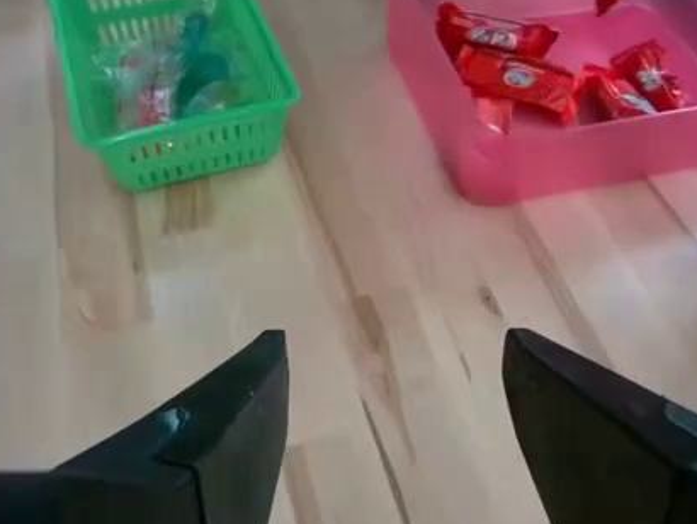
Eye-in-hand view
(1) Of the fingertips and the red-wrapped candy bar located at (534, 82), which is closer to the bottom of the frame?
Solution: the fingertips
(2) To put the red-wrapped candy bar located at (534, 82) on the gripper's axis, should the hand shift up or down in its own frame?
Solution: up
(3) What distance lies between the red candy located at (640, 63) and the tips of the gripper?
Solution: 371 millimetres
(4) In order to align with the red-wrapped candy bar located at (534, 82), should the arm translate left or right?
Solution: right
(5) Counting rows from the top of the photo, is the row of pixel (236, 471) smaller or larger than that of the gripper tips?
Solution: larger
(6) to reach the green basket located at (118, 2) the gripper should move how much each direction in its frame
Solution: 166 millimetres left, 89 millimetres up, 292 millimetres forward
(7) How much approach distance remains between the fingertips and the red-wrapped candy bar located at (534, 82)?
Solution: 292 millimetres
